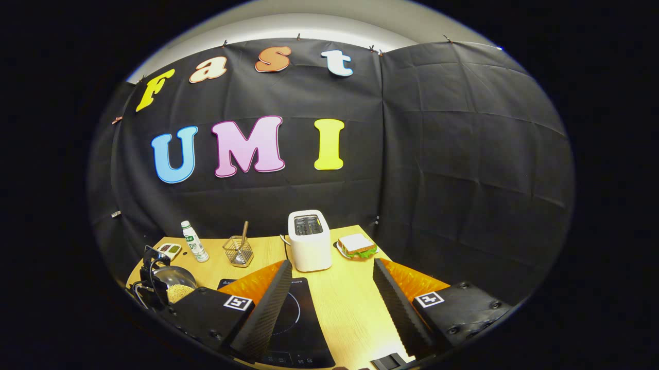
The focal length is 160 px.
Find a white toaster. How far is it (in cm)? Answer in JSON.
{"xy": [307, 224], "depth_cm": 54.7}
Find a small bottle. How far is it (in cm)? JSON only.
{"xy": [202, 252], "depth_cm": 47.2}
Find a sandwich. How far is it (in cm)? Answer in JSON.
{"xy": [358, 247], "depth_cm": 54.7}
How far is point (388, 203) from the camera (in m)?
1.043
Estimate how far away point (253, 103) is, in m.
0.676
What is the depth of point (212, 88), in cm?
54.8
